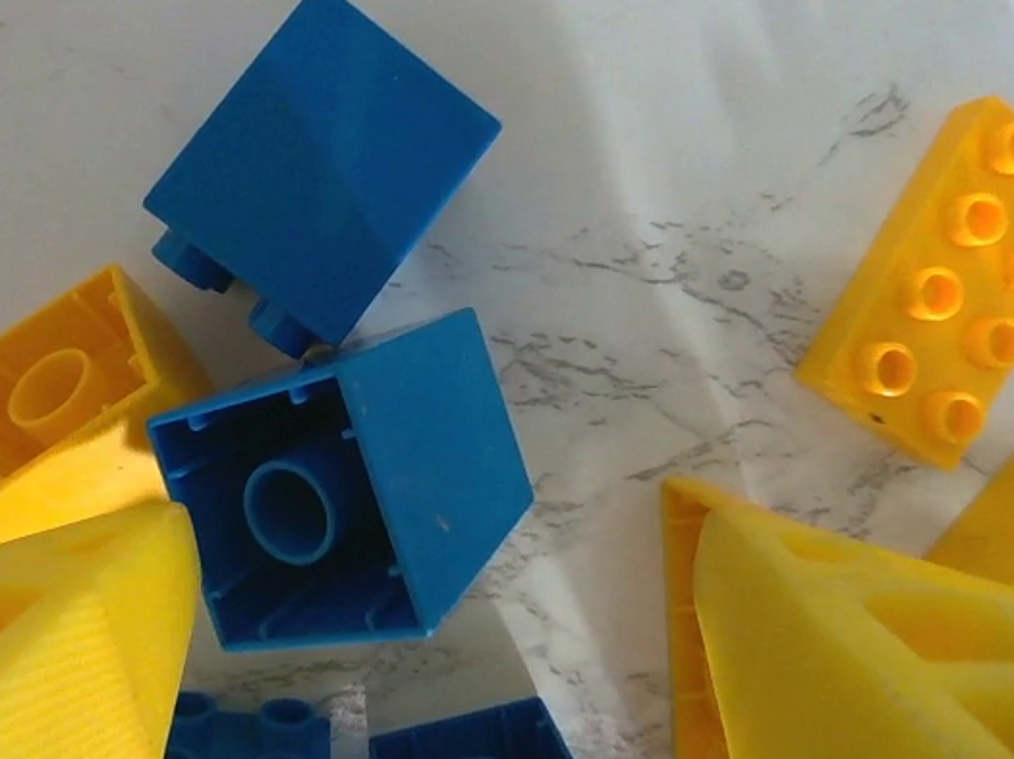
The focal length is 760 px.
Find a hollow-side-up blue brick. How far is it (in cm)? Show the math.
Pixel: (342, 477)
Edge pixels: (309, 368), (402, 638)
Size in pixels = sqrt((402 - 309)^2 + (638 - 368)^2) = 286 px
True size ≈ 3.4 cm
Distance = focal length * true size / size in pixels = 760 * 3.4 / 286 = 9.0 cm
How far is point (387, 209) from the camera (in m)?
0.100
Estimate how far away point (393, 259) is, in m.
0.101
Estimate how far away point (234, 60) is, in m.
0.129
